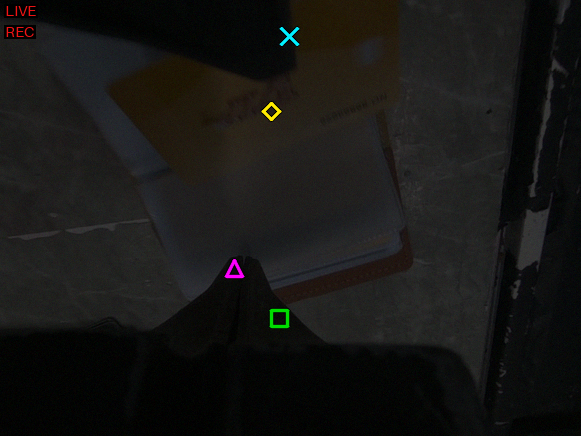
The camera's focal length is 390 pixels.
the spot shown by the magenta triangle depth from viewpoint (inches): 5.0
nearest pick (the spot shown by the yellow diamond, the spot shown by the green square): spot shown by the green square
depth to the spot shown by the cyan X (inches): 4.0
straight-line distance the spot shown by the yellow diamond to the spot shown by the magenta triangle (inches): 2.1
